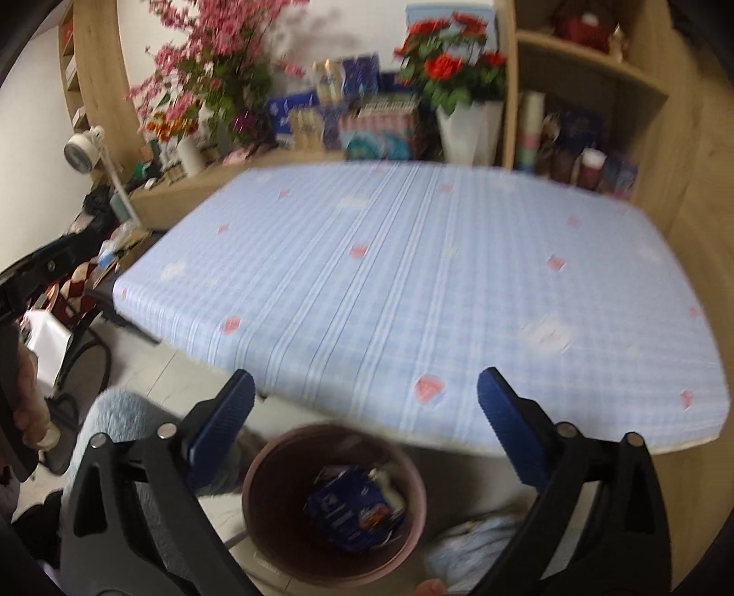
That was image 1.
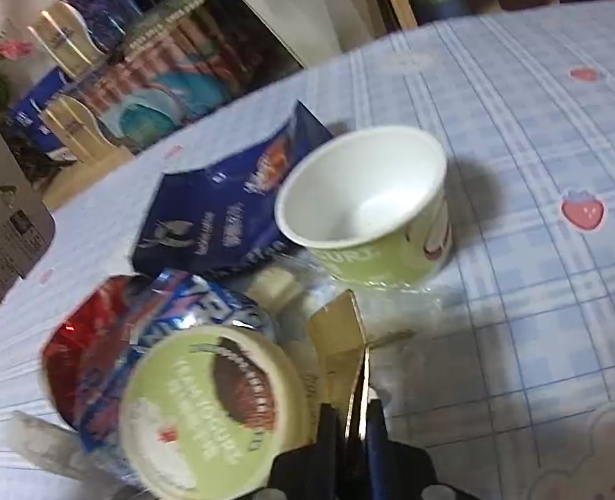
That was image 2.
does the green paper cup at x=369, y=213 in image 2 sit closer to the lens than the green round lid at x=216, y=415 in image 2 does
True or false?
false
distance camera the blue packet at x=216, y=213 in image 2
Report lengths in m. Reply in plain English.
0.316 m or so.
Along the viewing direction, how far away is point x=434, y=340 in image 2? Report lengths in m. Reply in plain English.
Around 0.189 m.
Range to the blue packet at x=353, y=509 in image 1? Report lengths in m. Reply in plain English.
About 0.415 m.
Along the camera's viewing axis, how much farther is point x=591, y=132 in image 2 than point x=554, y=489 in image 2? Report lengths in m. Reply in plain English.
Roughly 0.107 m farther from the camera.
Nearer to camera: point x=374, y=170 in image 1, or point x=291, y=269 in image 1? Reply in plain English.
Pretty sure it's point x=291, y=269 in image 1.
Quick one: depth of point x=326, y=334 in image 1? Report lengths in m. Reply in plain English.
Roughly 0.313 m.
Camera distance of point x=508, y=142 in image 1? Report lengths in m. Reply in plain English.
It's roughly 0.523 m from the lens.
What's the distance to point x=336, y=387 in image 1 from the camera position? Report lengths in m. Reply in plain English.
About 0.272 m from the camera.
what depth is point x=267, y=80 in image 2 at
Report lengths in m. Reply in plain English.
Close to 0.590 m.
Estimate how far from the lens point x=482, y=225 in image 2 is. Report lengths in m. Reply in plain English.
Roughly 0.219 m.
